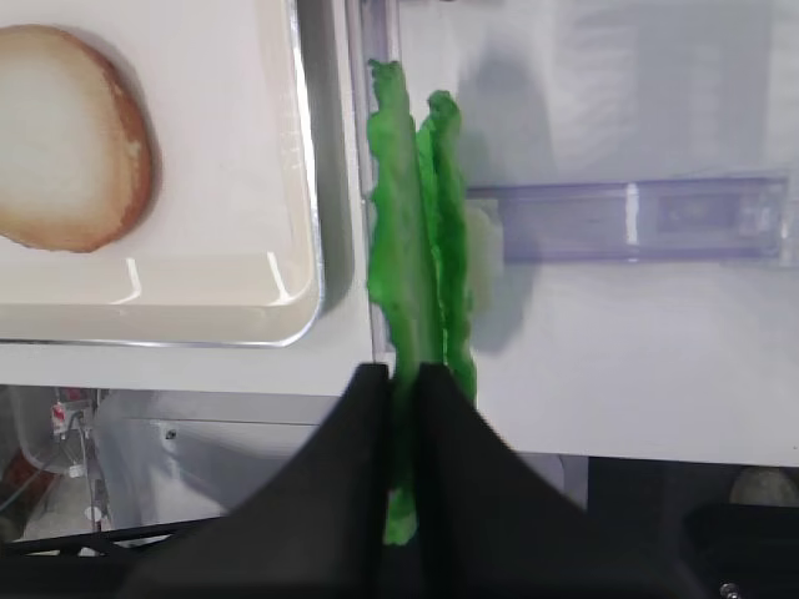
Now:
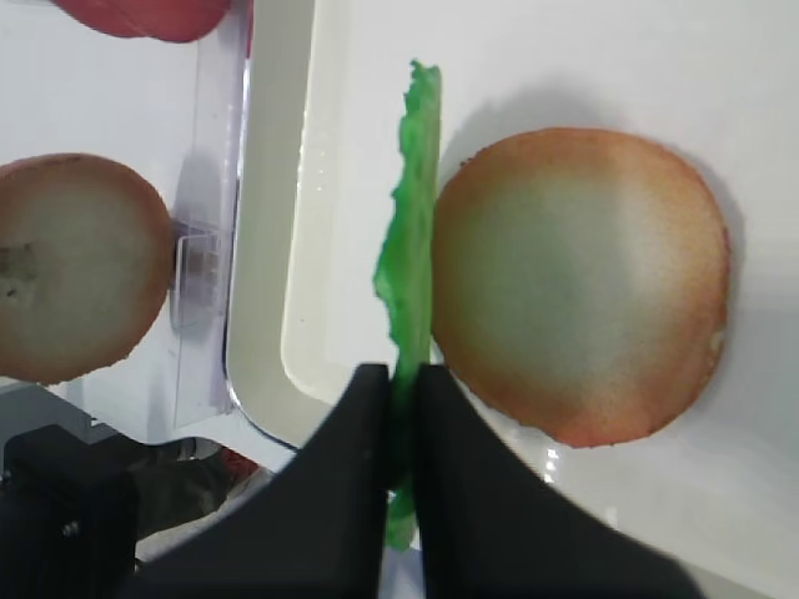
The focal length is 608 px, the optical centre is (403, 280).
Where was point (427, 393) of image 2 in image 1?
on the gripper
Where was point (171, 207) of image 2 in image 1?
out of view
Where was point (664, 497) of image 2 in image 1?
[169, 270]
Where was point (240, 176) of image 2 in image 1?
out of view
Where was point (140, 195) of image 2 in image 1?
out of view
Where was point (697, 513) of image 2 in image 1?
[190, 272]
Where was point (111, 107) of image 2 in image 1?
out of view
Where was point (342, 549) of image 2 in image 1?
on the gripper
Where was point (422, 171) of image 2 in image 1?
out of view
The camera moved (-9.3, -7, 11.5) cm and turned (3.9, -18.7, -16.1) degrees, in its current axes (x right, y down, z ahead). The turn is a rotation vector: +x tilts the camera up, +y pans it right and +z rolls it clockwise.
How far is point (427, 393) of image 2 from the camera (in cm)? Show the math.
Match in image 1: it moves with the camera, so can't triangulate
Depth ~ 10.3 cm
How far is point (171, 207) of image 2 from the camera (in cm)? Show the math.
Match in image 1: out of view, so can't triangulate
Depth ~ 29.3 cm
